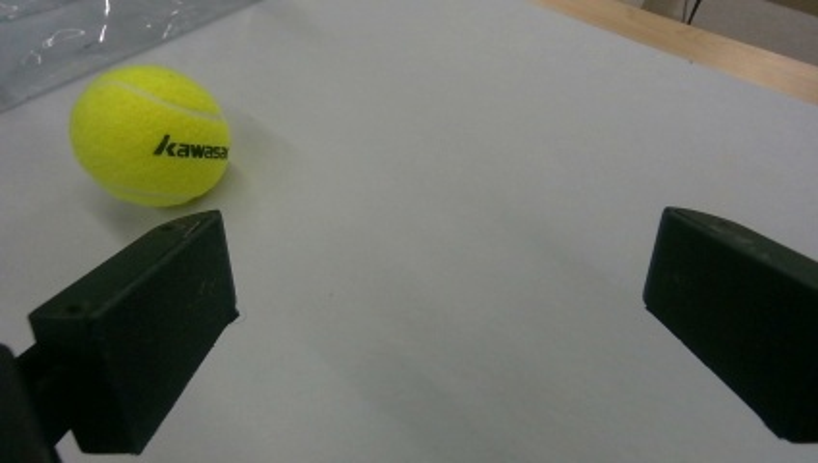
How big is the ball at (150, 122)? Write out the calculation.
Physical size ~ 6.3 cm
Edges: (150, 66), (150, 205)
Size in the image = 205 - 66 = 139 px
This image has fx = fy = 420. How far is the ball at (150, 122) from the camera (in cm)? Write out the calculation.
Distance from the camera = focal length * physical size / size in the image = 420 * 6.3 / 139 = 19.0 cm
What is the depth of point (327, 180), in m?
0.237
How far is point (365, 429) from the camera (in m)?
0.161
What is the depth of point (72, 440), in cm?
15.8
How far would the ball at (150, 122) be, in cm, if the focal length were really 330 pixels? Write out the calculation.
Distance from the camera = focal length * physical size / size in the image = 330 * 6.3 / 139 = 15.0 cm
